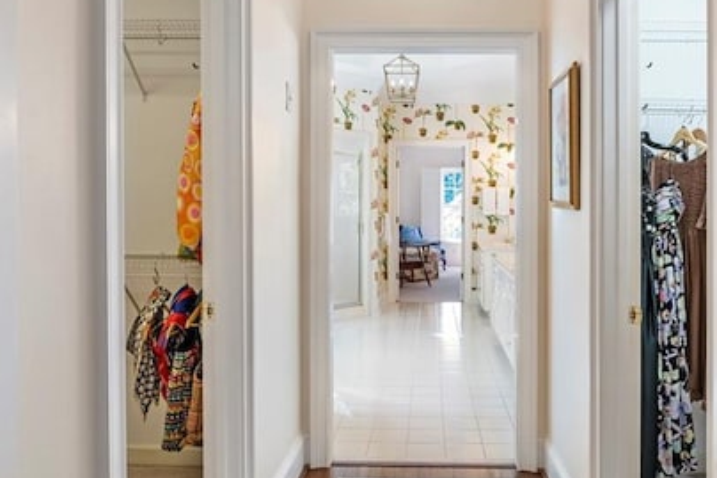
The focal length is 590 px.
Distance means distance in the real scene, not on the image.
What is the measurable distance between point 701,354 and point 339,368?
9.71 ft

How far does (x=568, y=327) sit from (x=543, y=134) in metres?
0.94

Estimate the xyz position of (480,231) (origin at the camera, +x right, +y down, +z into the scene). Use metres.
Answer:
(1.57, -0.09, 7.35)

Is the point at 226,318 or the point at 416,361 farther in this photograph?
the point at 416,361

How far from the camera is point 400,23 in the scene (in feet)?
9.23

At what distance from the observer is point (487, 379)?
14.4 ft

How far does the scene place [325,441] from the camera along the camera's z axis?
2.98m

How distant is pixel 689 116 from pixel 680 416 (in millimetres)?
1439

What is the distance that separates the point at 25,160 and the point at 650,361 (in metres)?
2.22

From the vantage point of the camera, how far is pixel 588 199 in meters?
1.94

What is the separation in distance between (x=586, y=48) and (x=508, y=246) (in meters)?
5.10

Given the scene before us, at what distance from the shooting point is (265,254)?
2.28m

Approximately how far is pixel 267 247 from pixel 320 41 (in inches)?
45.5

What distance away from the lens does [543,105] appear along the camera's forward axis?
2682 millimetres

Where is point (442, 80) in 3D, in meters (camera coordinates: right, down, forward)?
(1.00, -1.86, 6.74)

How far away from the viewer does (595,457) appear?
73.2 inches

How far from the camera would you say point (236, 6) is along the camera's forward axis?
76.8 inches

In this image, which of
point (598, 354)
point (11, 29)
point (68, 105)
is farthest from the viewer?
point (598, 354)

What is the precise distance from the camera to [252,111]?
6.73ft

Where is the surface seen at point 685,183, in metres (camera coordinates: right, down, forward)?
(1.42, -0.24, 2.39)

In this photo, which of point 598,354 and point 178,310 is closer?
point 598,354

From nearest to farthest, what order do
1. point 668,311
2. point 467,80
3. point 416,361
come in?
1. point 668,311
2. point 416,361
3. point 467,80
